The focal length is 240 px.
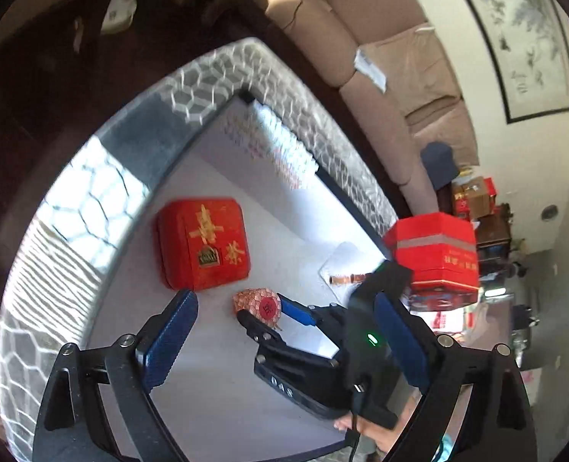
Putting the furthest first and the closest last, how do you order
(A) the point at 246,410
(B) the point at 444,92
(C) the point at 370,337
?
(B) the point at 444,92 > (A) the point at 246,410 > (C) the point at 370,337

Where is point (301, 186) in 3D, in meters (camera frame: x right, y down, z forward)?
(0.018, -0.049, 0.254)

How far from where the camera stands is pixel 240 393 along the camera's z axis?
0.775 ft

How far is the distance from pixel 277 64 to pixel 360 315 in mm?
469

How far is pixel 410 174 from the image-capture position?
1115mm

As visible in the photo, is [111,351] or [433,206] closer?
[111,351]

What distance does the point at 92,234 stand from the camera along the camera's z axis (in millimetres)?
160

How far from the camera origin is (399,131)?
102.7 centimetres

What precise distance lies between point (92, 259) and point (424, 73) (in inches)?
62.41

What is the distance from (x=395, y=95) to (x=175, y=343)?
4.921 ft

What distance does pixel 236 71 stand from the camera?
310 millimetres

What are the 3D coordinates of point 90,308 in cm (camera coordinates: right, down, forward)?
(-17.1, 6.9, 14.6)

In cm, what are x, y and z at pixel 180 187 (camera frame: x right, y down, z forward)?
(-11.1, -4.6, 23.1)

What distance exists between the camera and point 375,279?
0.160m

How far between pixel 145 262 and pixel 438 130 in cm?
173.7

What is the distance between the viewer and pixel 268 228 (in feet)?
1.025

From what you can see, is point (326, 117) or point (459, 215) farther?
point (459, 215)

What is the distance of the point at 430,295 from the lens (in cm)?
42.0

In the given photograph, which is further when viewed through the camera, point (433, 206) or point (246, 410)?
point (433, 206)

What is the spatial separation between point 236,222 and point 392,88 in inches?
53.34

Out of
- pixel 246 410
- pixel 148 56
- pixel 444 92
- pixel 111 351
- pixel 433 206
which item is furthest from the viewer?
pixel 433 206

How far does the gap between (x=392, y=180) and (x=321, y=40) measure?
2.531ft

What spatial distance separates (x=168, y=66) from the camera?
0.626m
